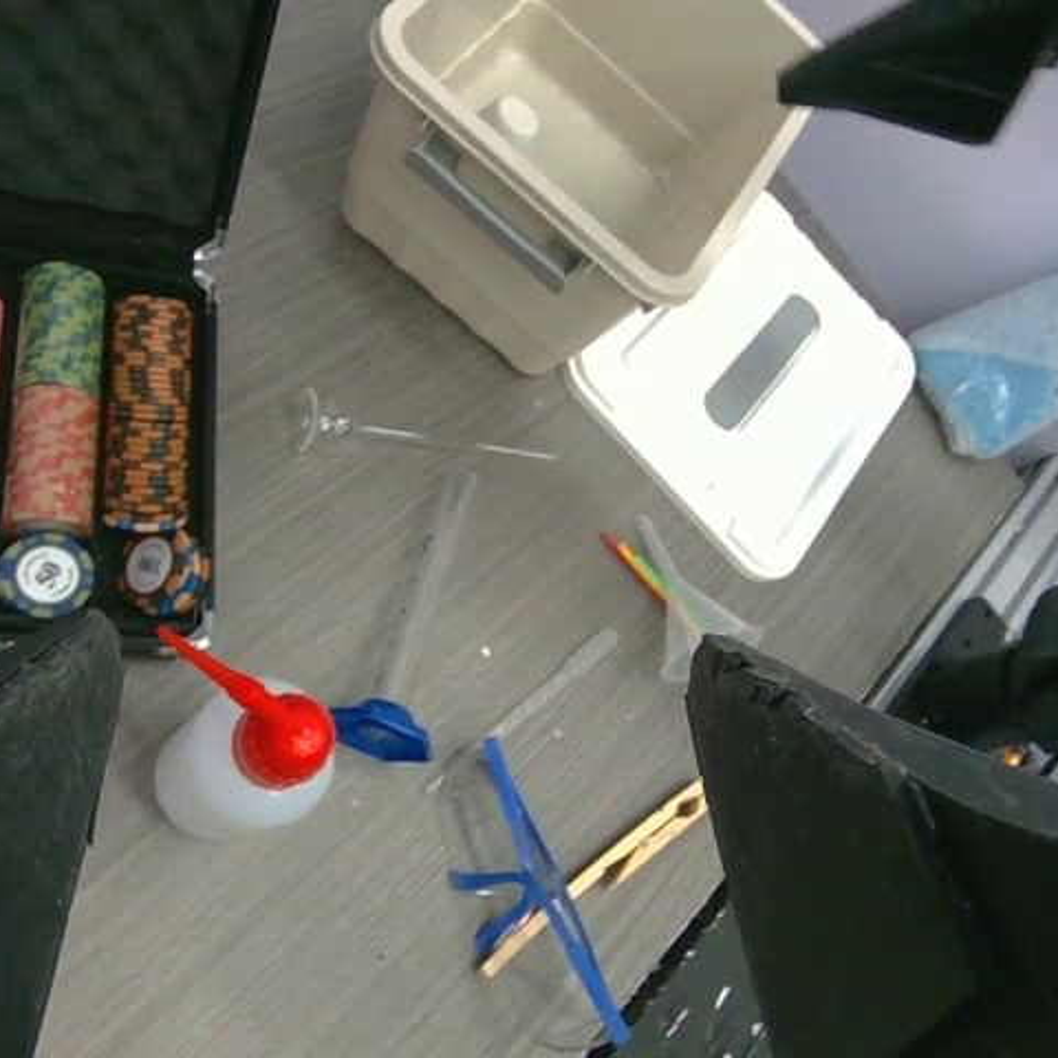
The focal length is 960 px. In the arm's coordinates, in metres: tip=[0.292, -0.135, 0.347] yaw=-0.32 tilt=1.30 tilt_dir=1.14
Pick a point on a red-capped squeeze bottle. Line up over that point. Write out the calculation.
Red-capped squeeze bottle: pixel (245, 761)
Spot straight below the gripper: (145, 838)
Error right in the image: about 0.020 m
Error up in the image: about 0.017 m
Image right, in the arm's axes = (cos(yaw), sin(yaw)) = (cos(-0.32), sin(-0.32)) = (0.949, -0.315)
Image up, in the arm's axes = (-sin(yaw), cos(yaw)) = (0.315, 0.949)
Move = error right * image right + error up * image up = 0.020 * (0.949, -0.315) + 0.017 * (0.315, 0.949) = (0.024, 0.010) m
New position = tip + move = (0.292, -0.135) + (0.024, 0.010) = (0.316, -0.125) m
Length of the move = sqrt(0.024^2 + 0.010^2) = 0.026 m
Already lined up (within 0.02 m)? 0.026 >= 0.02, so no
